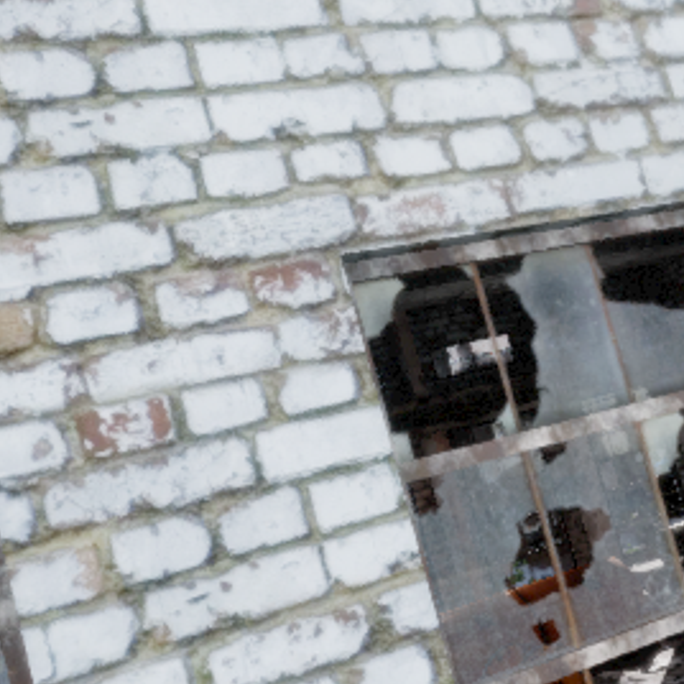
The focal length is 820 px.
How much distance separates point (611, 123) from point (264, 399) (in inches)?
94.1

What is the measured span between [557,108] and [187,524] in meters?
2.78

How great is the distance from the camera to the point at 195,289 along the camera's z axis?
349cm

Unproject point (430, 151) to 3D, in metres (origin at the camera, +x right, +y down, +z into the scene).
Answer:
(0.43, -0.88, 3.99)

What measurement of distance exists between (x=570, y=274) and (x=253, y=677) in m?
3.44

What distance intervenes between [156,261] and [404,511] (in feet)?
4.88

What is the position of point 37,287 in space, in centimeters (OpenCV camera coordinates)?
(-120, -20, 331)

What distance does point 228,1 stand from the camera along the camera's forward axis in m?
3.88

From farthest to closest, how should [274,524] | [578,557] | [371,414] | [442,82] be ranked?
[578,557], [442,82], [371,414], [274,524]

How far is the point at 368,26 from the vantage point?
407cm

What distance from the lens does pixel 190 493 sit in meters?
3.26

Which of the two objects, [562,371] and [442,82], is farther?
[562,371]

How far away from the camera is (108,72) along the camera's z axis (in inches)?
143

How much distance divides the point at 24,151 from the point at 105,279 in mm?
602

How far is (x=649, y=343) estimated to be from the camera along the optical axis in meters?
26.4

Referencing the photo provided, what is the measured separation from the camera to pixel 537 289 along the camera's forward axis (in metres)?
25.1

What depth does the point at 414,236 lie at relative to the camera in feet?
12.6

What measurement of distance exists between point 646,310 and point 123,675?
84.7 feet

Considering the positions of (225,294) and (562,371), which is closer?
(225,294)

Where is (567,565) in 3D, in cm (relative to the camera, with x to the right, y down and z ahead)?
(1068, 1064, 3715)

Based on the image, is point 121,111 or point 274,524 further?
point 121,111

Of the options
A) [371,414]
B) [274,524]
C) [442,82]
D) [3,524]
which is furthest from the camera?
[442,82]

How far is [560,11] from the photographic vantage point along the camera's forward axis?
4.44 m
